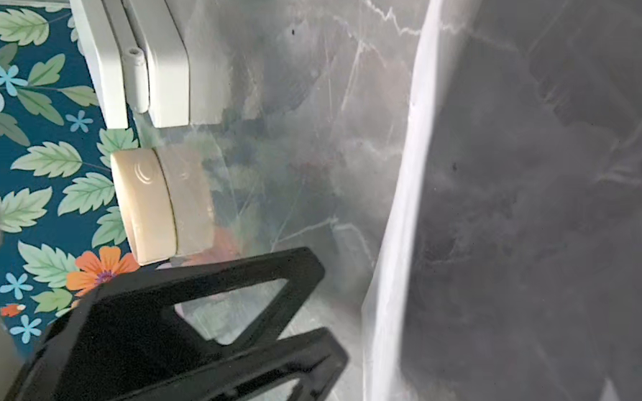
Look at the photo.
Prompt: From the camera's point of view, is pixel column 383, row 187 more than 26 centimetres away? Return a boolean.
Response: false

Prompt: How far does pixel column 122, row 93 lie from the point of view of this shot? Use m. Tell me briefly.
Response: Pixel column 122, row 93 is at a depth of 0.41 metres.

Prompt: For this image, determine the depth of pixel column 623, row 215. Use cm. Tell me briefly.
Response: Seen from the camera, pixel column 623, row 215 lies at a depth of 9 centimetres.

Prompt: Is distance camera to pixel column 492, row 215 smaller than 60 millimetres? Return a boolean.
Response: false

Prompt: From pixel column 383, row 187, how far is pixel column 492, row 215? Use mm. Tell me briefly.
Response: The distance separating pixel column 383, row 187 and pixel column 492, row 215 is roughly 57 millimetres.

